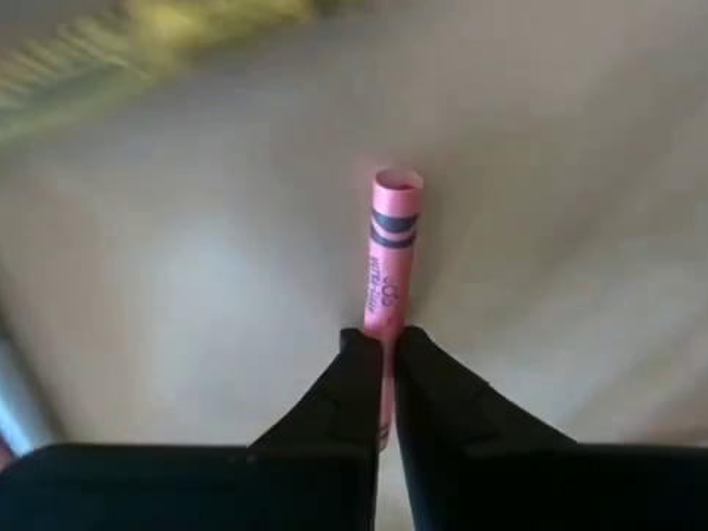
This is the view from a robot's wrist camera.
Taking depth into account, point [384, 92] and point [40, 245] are 0.06 m apart.
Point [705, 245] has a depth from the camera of 0.11 m.
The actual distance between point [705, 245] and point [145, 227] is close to 0.12 m.
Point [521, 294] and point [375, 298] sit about 0.04 m from each other.
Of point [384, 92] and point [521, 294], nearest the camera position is point [384, 92].
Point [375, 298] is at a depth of 0.10 m.
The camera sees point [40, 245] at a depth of 0.08 m.
